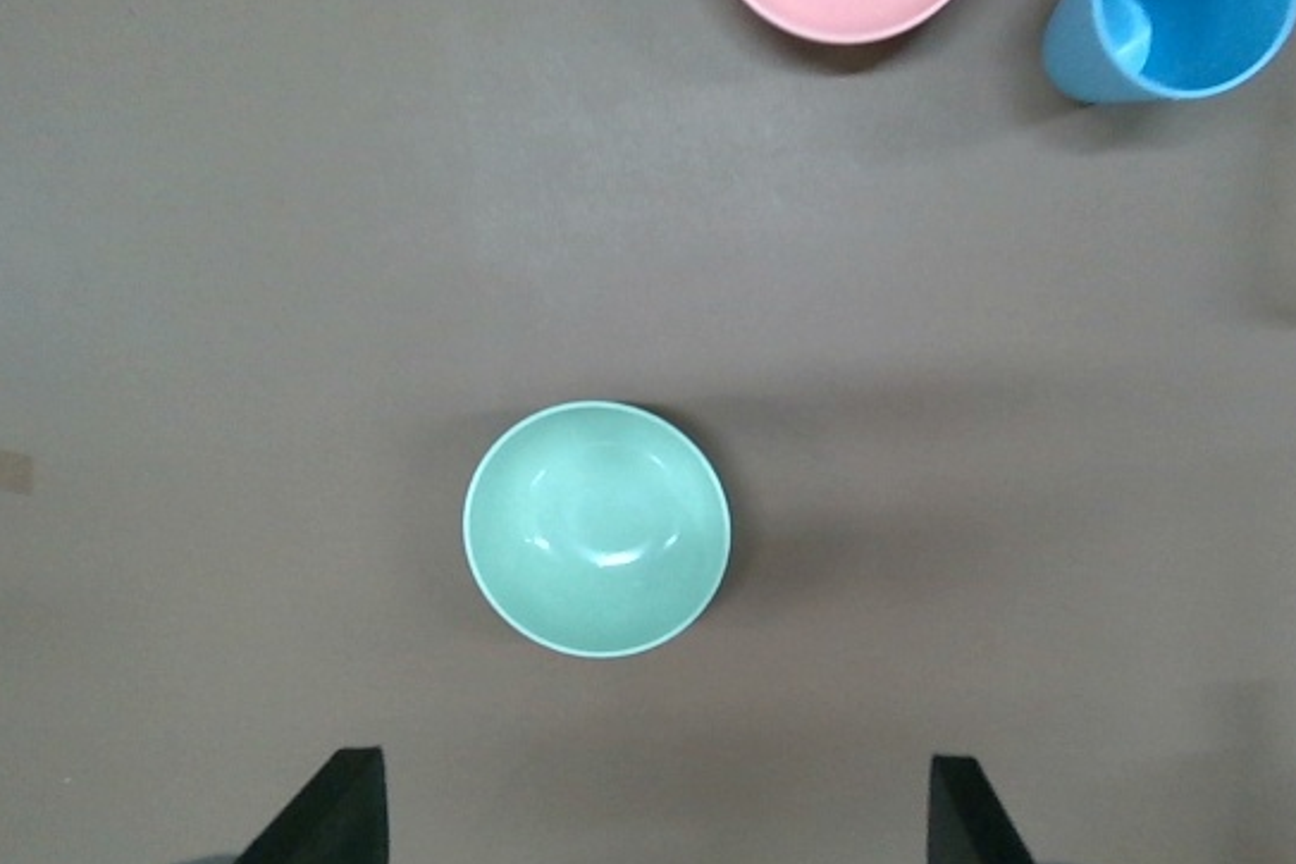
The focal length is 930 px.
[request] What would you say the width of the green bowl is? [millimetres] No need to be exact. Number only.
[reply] 136
